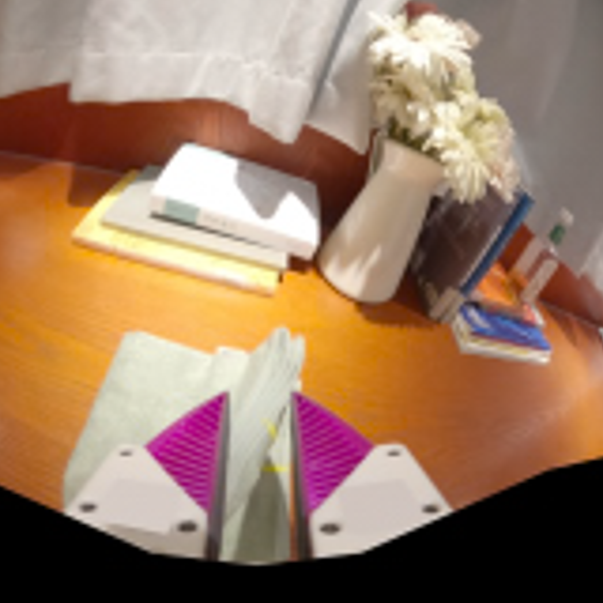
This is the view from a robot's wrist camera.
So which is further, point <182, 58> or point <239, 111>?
Point <239, 111>
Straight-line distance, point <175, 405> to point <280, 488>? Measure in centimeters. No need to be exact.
Approximately 12 cm
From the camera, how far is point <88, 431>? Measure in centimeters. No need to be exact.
Approximately 22 cm
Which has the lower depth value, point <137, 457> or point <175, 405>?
Point <137, 457>
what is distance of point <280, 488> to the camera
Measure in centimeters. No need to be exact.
Approximately 25 cm
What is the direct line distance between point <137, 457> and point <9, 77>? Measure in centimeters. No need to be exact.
Approximately 52 cm
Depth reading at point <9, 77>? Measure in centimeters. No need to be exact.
Approximately 23 cm
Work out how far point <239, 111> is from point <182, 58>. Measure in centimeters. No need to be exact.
Approximately 13 cm
